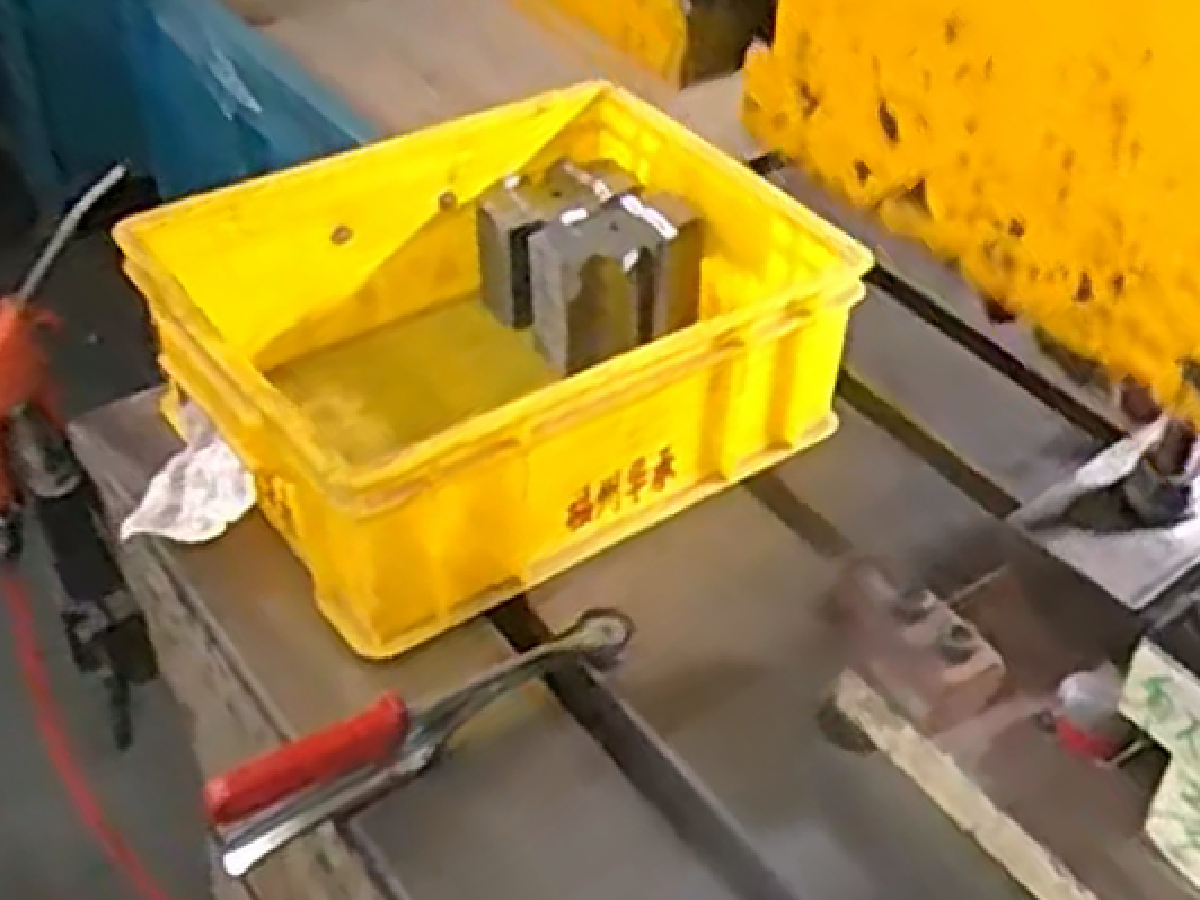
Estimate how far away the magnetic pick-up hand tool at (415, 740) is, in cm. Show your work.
Edges: (214, 835), (619, 610)
Physical size parallel to the image plane ≈ 21.6 cm
Size in the image = √((619 - 214)² + (835 - 610)²) = 463 px
Focal length ≈ 1480 px
Distance = focal length × physical size / size in the image = 1480 × 21.6 / 463 = 69.0 cm
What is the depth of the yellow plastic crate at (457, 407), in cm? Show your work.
Edges: (275, 531), (848, 235)
Physical size parallel to the image plane ≈ 36.8 cm
Size in the image = √((848 - 275)² + (531 - 235)²) = 645 px
Distance = focal length × physical size / size in the image = 1480 × 36.8 / 645 = 84.4 cm
